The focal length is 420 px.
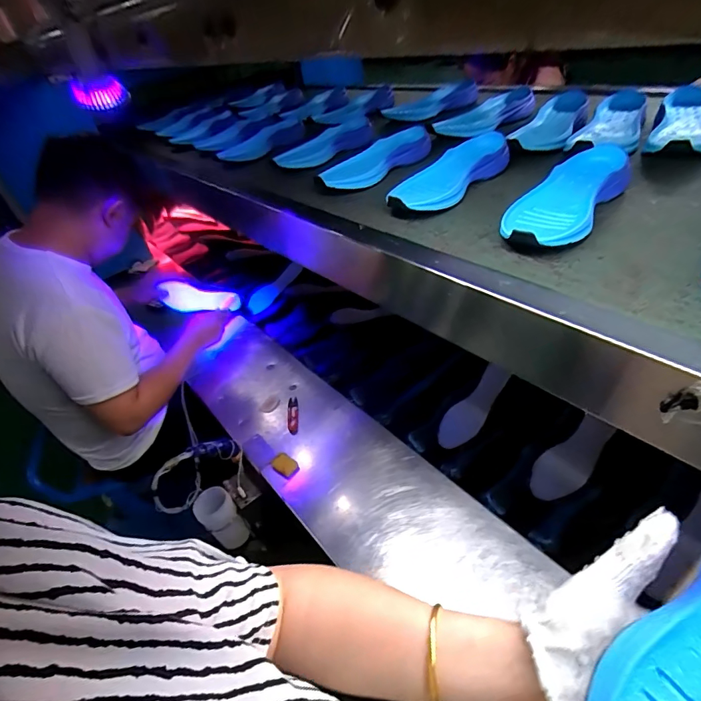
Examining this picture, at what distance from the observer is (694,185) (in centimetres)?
56.4

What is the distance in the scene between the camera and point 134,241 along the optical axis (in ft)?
5.633

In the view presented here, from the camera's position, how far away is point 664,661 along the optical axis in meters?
0.229

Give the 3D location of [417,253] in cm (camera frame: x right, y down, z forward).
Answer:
(8.3, -12.0, 52.8)

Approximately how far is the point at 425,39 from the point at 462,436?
2.452ft

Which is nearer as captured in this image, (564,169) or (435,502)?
(564,169)

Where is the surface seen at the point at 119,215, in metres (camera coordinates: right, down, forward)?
(-0.537, -0.315, 0.986)

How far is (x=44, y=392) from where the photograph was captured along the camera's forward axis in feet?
3.084

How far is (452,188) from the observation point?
2.076 feet

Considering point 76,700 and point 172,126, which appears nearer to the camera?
point 76,700

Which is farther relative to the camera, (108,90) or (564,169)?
(108,90)

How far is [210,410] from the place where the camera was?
1.031m

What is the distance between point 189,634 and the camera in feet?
0.702

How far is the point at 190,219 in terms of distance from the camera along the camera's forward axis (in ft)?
6.539

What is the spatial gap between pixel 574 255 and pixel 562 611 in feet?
1.178

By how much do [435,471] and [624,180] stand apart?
0.537m

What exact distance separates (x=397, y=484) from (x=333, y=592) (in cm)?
46.0

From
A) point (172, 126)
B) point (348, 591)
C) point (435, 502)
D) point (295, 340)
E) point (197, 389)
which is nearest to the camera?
point (348, 591)

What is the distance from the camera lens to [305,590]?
1.071 feet

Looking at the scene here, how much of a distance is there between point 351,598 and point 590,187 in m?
0.544

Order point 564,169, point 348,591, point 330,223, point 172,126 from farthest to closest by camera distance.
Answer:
point 172,126 → point 330,223 → point 564,169 → point 348,591

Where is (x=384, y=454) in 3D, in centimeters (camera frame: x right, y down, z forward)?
(6.6, 20.3, 82.9)

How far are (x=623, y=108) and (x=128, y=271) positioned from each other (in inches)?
67.84
